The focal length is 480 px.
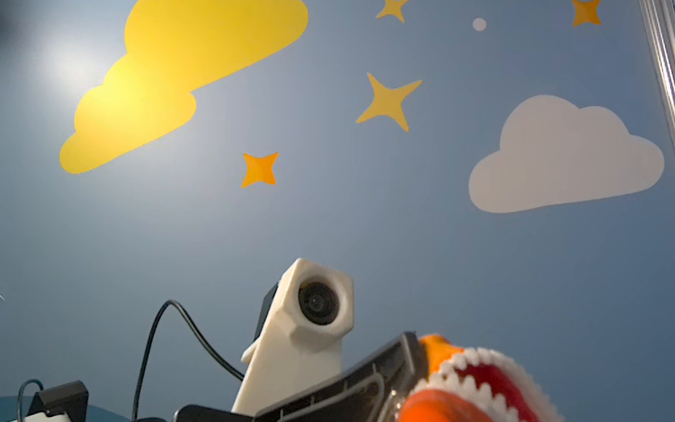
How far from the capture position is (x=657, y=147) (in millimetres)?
707

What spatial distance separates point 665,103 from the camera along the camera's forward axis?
0.712 m

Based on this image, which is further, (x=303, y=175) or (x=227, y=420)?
(x=303, y=175)

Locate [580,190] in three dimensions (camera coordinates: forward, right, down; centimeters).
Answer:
(70.5, 37.7, -3.1)

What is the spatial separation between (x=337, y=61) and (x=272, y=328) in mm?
577

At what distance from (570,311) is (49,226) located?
2.454 ft

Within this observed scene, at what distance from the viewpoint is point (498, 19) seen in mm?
736

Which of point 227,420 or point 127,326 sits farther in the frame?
point 127,326

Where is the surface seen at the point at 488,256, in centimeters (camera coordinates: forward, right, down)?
(70.0, 22.7, 5.9)

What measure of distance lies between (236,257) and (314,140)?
0.629ft

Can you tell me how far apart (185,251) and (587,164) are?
0.609 m

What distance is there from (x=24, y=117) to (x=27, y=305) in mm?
245

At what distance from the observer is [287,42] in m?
0.740

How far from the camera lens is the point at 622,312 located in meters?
0.686

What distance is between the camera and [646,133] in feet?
2.329

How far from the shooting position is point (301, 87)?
2.402 feet

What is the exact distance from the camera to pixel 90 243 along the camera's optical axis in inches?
28.18

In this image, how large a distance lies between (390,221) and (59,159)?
47.6 centimetres

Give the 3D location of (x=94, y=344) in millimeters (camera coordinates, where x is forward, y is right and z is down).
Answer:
(704, -319, 163)

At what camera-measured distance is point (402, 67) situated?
2.401 feet
